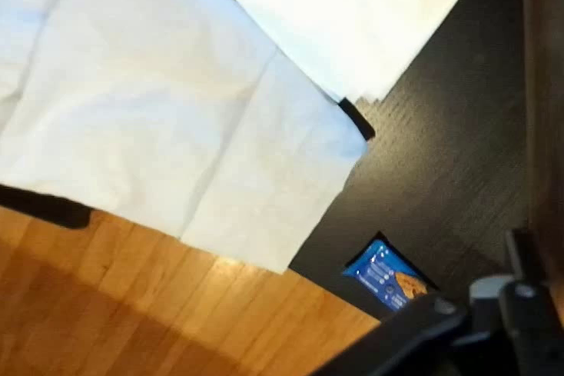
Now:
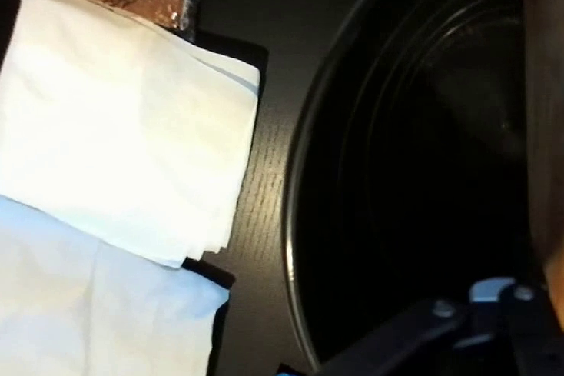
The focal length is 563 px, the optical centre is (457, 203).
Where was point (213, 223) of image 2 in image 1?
[381, 73]
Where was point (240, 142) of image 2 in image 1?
[445, 1]
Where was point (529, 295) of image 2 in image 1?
on the gripper
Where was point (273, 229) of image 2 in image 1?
[433, 100]
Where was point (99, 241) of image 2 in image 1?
[276, 47]
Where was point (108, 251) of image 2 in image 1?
[282, 61]
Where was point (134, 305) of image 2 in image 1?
[287, 122]
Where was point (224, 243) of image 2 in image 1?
[381, 96]
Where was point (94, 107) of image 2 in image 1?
out of view
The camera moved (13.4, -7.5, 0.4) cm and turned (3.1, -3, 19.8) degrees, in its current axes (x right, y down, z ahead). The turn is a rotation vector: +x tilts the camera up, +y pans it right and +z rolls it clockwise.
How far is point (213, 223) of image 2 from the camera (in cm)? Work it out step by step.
Same point in image 1: (381, 73)
Lens distortion: small
With the camera's turn undone = (381, 73) rotated by (-3.1, 3, -19.8) degrees = (377, 133)
Disparity in x = 377 - 213 = 164 px
Pixels from centre = 377 - 457 = -80 px
Depth = (focal length * move right - pixels from centre * move ahead) / disparity = (563 * 13.4 - (-80) * 0.4) / 164 = (7544.2 - (-32)) / 164 = 7576.2 / 164 = 46.2 cm
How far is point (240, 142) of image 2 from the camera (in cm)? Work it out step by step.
Same point in image 1: (445, 1)
Lens distortion: small
With the camera's turn undone = (445, 1) rotated by (-3.1, 3, -19.8) degrees = (413, 45)
Disparity in x = 413 - 240 = 173 px
Pixels from centre = 413 - 457 = -44 px
Depth = (focal length * move right - pixels from centre * move ahead) / disparity = (563 * 13.4 - (-44) * 0.4) / 173 = (7544.2 - (-17.6)) / 173 = 7561.8 / 173 = 43.7 cm
